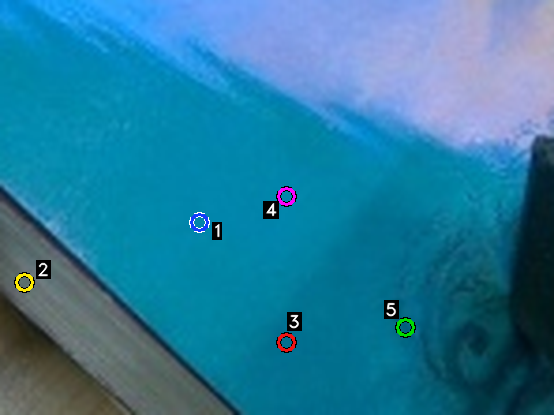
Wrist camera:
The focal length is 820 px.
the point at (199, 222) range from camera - 96 mm
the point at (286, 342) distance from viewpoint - 94 mm
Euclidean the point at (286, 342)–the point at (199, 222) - 17 mm
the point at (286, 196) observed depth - 101 mm
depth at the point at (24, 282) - 98 mm
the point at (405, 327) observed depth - 99 mm
